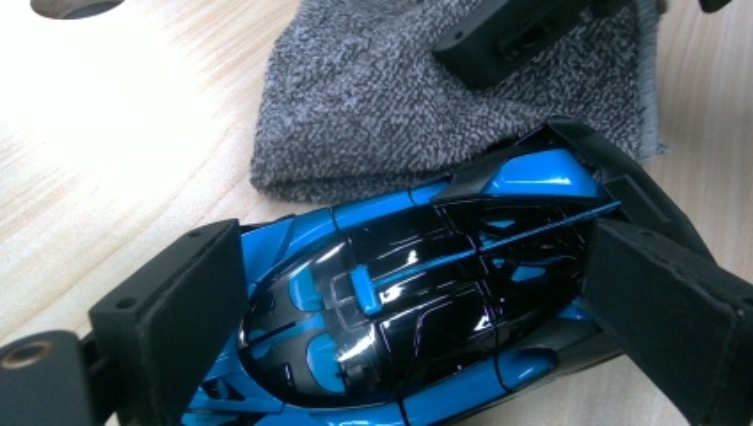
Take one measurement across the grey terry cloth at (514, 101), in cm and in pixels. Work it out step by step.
True size ≈ 13.7 cm
Edge pixels: (263, 101), (654, 101)
Size in pixels = 654 - 263 = 391 px
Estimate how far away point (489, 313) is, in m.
0.089
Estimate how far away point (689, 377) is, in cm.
6.1
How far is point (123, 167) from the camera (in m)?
0.146
